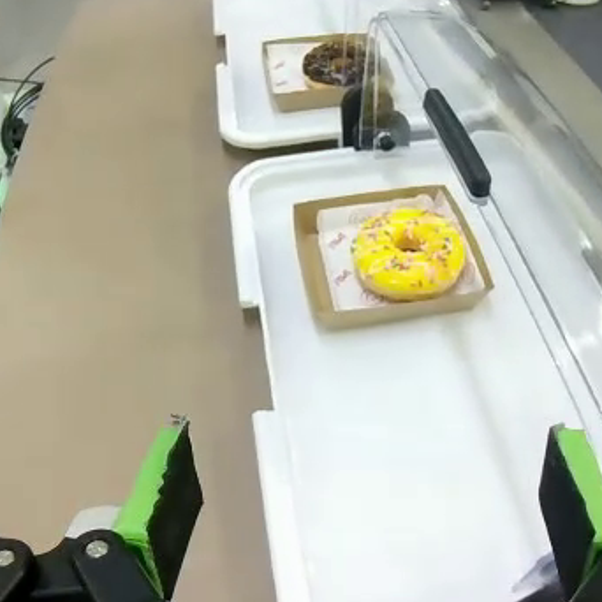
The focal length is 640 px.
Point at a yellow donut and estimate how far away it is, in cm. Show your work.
Position in the image: (409, 252)
Edges: (352, 254), (465, 254)
Apparent size = 465 - 352 = 113 px
True size ≈ 9.2 cm
Distance = focal length · true size / apparent size = 640 · 9.2 / 113 = 52.1 cm
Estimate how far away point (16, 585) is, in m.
0.08
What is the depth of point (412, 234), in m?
0.53
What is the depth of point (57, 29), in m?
2.87
